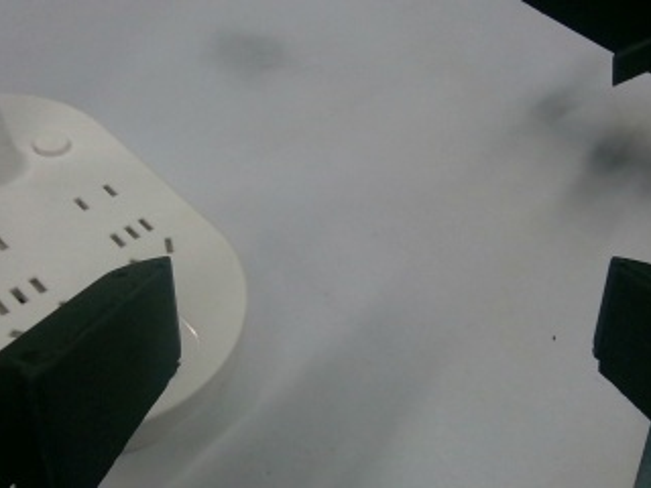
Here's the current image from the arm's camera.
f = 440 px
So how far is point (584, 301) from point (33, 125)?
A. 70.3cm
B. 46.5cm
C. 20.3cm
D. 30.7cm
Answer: D. 30.7cm
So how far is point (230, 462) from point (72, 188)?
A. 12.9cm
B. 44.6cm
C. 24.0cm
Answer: A. 12.9cm
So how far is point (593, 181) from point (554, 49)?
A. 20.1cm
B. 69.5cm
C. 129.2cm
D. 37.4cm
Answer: A. 20.1cm
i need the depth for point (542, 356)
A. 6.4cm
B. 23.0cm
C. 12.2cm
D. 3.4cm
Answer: B. 23.0cm
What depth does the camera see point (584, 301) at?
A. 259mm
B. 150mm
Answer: A. 259mm
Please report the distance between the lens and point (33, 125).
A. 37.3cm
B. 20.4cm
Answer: B. 20.4cm
